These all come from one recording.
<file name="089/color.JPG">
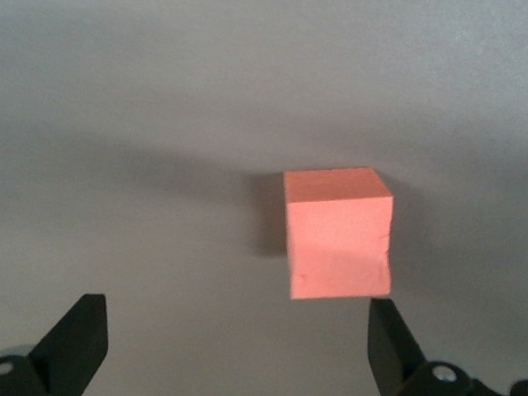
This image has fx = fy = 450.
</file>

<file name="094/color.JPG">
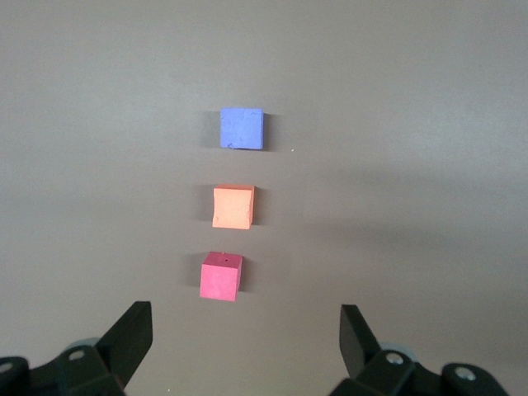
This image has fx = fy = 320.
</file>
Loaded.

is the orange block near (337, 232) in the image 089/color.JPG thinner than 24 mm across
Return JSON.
{"estimate": false}
